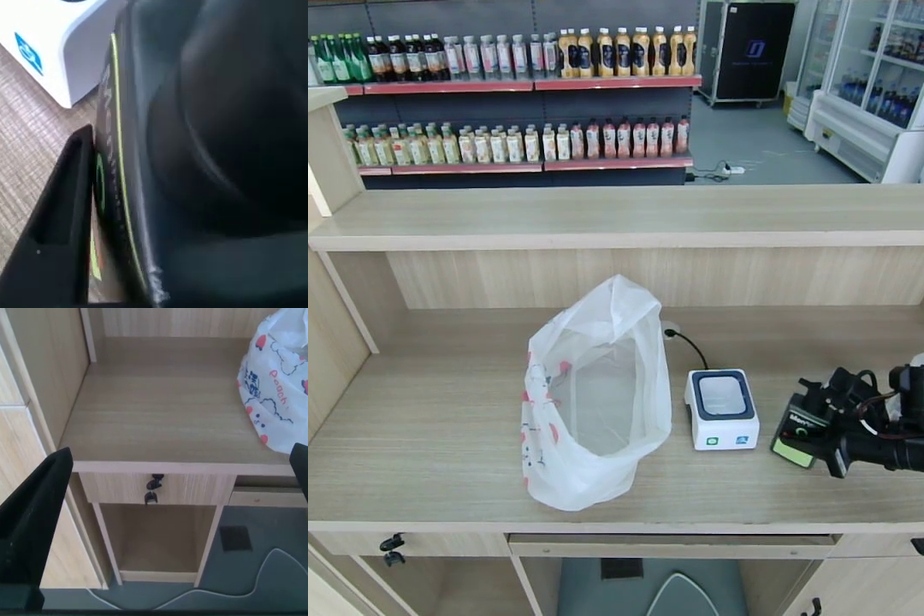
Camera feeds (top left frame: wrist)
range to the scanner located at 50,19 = 118 mm.
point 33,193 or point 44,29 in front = Point 44,29.
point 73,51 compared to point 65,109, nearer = Point 73,51.
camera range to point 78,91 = 151 mm.
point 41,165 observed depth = 158 mm.
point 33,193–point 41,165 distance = 13 mm.
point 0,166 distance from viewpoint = 156 mm.
